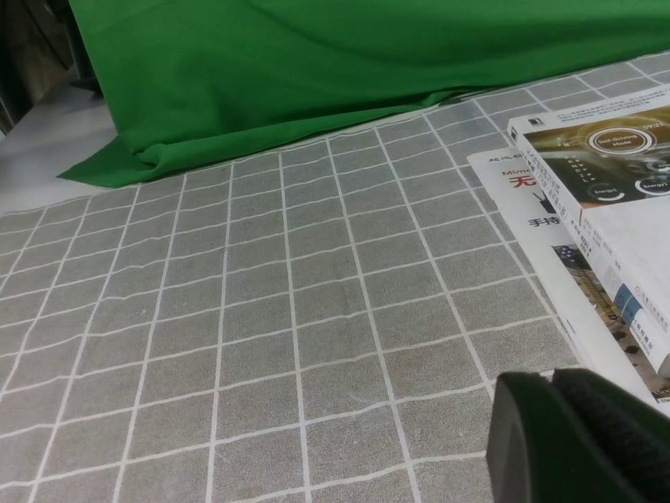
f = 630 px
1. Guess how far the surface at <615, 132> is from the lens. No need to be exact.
About 16 in.
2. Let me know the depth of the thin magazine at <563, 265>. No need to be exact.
About 14 in.
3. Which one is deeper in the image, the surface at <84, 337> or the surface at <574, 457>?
The surface at <84, 337>.
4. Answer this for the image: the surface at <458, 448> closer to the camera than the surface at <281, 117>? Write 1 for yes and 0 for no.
1
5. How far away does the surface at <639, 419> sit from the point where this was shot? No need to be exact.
About 4 in.
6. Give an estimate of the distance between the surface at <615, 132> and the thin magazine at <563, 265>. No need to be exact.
About 4 in.
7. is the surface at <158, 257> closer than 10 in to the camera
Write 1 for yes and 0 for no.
0
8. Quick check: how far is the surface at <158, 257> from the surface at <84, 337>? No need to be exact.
About 4 in.
